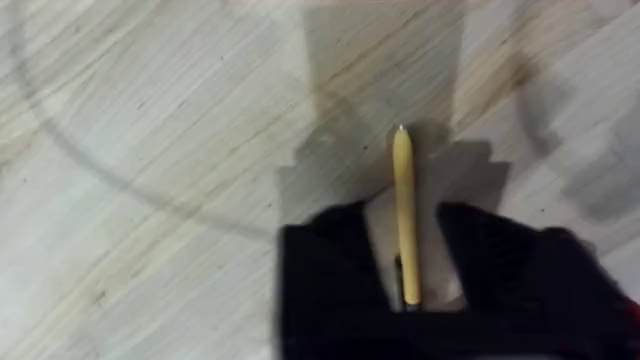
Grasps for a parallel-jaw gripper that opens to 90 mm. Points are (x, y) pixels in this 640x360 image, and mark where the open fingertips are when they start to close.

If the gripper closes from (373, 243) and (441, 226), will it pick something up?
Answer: Yes

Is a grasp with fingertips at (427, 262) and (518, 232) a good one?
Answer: No

